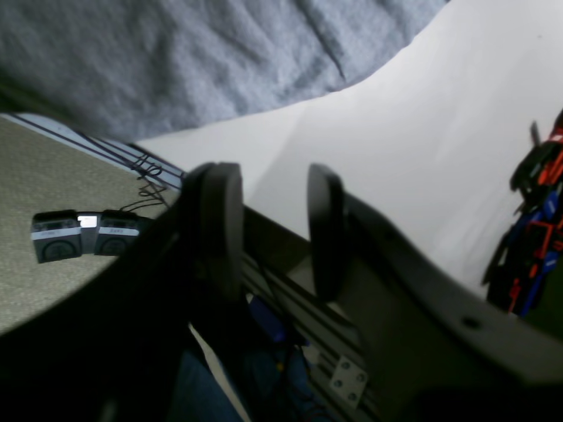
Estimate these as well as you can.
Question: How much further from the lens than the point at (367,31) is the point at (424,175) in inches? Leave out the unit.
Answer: 4.7

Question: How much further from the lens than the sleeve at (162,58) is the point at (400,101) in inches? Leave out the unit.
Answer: 5.0

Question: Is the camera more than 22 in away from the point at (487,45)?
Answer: no

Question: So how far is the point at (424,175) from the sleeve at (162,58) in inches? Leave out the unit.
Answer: 11.6

